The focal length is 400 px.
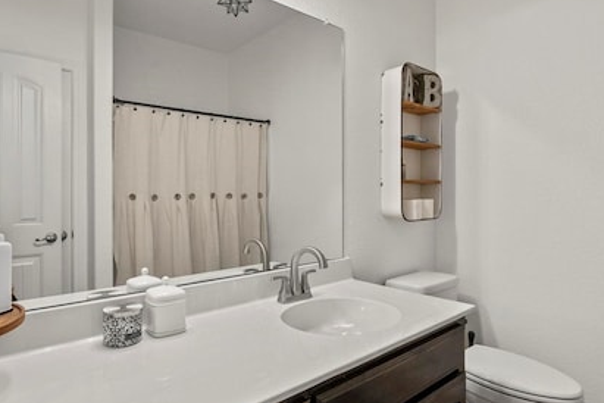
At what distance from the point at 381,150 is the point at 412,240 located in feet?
1.87

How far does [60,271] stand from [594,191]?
222 centimetres

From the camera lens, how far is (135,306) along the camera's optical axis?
109 cm

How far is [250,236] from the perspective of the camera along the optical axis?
5.20ft

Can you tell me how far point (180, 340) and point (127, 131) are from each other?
0.65 m

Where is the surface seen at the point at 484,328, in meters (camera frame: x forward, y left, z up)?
(2.37, -0.98, -0.70)

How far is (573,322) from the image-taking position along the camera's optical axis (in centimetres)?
209

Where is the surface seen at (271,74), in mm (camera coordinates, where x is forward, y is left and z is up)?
(1647, 136, 523)

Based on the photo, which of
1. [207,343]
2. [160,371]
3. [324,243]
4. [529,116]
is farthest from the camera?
[529,116]

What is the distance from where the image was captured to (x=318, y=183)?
72.1 inches

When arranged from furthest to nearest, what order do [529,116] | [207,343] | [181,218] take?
[529,116], [181,218], [207,343]

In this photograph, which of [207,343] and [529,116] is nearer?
[207,343]

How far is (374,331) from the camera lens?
4.03 ft

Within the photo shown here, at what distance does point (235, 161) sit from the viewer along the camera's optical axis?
153 cm

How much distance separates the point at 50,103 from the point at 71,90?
0.23 ft

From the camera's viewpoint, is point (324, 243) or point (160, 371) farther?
point (324, 243)

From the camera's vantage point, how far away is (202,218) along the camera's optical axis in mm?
1420

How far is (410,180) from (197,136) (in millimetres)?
1247

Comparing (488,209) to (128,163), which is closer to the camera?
(128,163)

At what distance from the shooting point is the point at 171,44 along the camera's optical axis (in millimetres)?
1312

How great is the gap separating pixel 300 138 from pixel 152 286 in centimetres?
90

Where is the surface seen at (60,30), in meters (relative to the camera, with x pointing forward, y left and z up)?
(1.04, 0.67, 0.48)

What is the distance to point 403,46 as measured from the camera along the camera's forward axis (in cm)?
227
